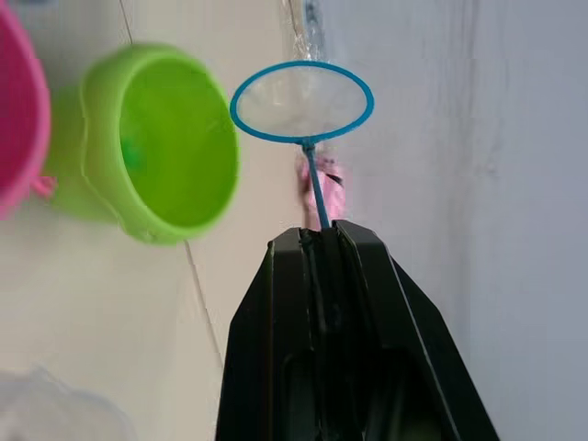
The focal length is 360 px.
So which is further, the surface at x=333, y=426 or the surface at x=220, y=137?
the surface at x=220, y=137
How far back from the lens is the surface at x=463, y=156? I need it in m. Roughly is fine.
about 0.66 m
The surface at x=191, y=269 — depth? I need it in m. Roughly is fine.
about 0.35 m
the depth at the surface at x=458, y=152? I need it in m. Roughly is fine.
about 0.66 m
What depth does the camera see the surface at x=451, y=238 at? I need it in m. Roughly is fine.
about 0.72 m
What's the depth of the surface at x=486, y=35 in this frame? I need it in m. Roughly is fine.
about 0.56 m
